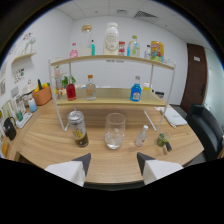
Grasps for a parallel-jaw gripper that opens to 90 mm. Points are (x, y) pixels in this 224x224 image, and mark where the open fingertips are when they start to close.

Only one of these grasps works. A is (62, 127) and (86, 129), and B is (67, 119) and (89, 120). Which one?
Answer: B

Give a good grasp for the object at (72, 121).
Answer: [[67, 119], [86, 125]]

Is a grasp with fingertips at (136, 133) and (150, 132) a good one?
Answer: Yes

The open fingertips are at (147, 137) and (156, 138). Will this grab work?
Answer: No

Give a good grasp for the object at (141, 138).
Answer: [[136, 132], [151, 133]]

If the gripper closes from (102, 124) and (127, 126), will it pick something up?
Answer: Yes

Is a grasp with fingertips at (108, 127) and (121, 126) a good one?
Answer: No

